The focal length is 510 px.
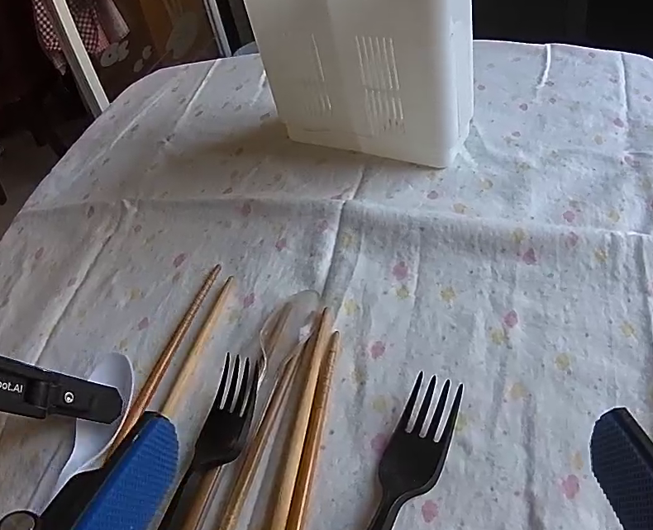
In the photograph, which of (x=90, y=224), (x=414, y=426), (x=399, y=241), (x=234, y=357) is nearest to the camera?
(x=414, y=426)

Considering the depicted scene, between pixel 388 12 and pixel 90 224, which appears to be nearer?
pixel 388 12

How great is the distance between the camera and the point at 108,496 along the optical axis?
0.267ft

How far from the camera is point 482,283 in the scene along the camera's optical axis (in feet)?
0.864

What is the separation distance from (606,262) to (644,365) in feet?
0.213

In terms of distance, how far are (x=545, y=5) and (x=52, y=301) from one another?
1.902 meters

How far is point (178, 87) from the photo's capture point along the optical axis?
51.3cm

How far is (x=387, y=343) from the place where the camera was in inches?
9.92

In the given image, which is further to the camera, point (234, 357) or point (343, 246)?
point (343, 246)

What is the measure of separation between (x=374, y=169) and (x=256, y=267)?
4.22 inches

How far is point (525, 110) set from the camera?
364 mm

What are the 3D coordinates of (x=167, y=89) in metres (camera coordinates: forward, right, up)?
(0.514, -0.176, 0.190)

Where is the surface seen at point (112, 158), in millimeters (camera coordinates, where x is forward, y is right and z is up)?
(439, -201, 99)

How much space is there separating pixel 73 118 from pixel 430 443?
2525 millimetres

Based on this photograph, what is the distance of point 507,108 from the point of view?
368 millimetres

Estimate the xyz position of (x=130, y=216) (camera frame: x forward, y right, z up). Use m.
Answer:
(0.366, -0.149, 0.037)

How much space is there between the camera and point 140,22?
1.314 metres

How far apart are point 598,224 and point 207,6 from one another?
1819 millimetres

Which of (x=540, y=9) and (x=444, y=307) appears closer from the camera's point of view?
(x=444, y=307)

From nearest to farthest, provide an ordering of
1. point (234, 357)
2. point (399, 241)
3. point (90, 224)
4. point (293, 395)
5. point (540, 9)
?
1. point (293, 395)
2. point (234, 357)
3. point (399, 241)
4. point (90, 224)
5. point (540, 9)

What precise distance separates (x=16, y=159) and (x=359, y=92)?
245.8 centimetres

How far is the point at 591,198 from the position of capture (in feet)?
0.943

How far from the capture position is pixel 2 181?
6.721 feet
